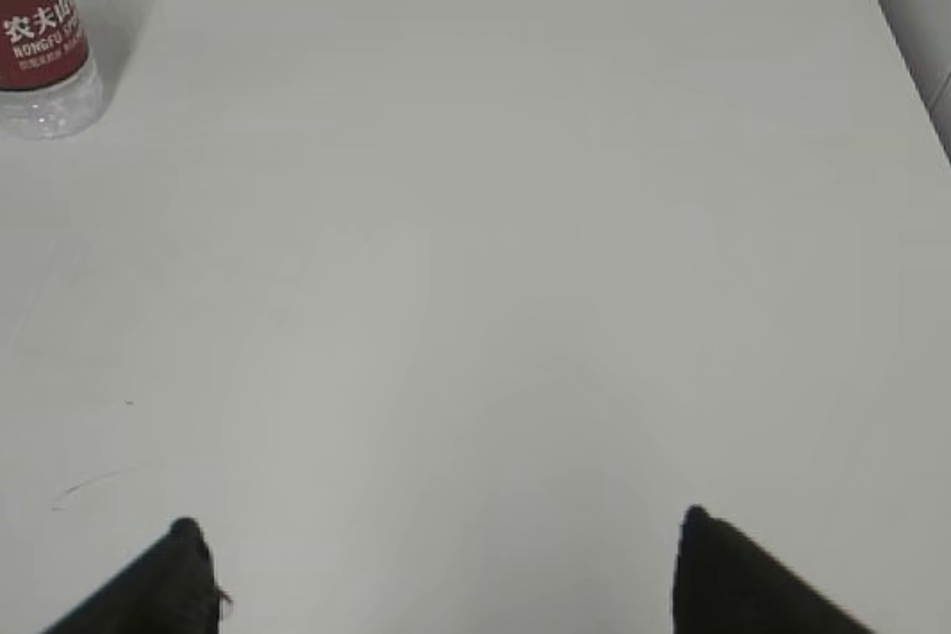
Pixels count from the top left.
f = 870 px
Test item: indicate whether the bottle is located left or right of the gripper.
left
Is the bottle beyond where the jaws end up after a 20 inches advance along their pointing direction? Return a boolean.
false
